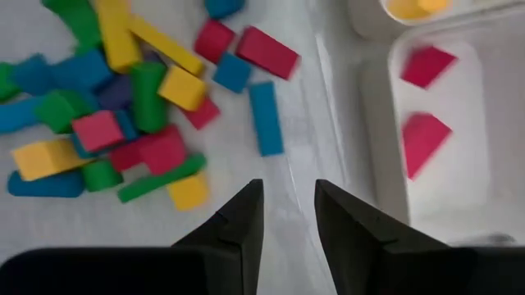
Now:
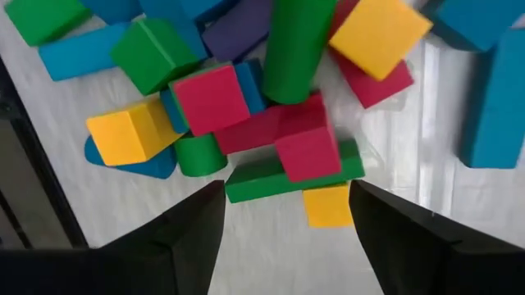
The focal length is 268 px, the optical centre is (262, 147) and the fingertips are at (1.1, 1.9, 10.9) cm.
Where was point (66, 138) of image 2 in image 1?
out of view
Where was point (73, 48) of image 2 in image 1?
[5, 112]
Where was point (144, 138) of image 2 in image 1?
[54, 158]
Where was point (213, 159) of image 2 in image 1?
[110, 176]
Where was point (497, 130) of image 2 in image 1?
[267, 133]
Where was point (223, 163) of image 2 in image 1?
[119, 179]
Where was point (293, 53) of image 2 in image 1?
[144, 101]
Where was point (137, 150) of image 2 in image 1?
[49, 165]
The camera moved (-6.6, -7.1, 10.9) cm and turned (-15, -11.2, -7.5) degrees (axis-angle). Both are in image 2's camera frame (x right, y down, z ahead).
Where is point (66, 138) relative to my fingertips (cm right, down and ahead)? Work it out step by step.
Same point in image 1: out of view, so can't triangulate
Estimated depth ≈ 23.3 cm
Right of the camera ≈ -17.3 cm
Down from the camera ≈ -0.8 cm
Offset = (right, down, depth) - fingertips = (-17.3, -0.8, 23.3) - (1.1, 1.9, 10.9) = (-18.4, -2.7, 12.4) cm
Would closing now pinch that exact spot? no
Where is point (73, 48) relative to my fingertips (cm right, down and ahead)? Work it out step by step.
Same point in image 1: (5, 112)
Lens distortion: small
With the camera's turn undone = (5, 112) rotated by (15, 11.2, 7.5) degrees = (86, 19)
Parallax in y = 19 - 48 = -29 px
Pixels from centre = 19 - 147 = -128 px
Depth = (focal length * move down - pixels from centre * move ahead) / parallax = (268 * (-7.1) - (-128) * 10.9) / (-29) = (-1902.8 - (-1395.2)) / (-29) = -507.6 / (-29) = 17.5 cm
Right of the camera ≈ -12.5 cm
Down from the camera ≈ -6.5 cm
Offset = (right, down, depth) - fingertips = (-12.5, -6.5, 17.5) - (1.1, 1.9, 10.9) = (-13.6, -8.4, 6.6) cm
Would closing now pinch that exact spot? no
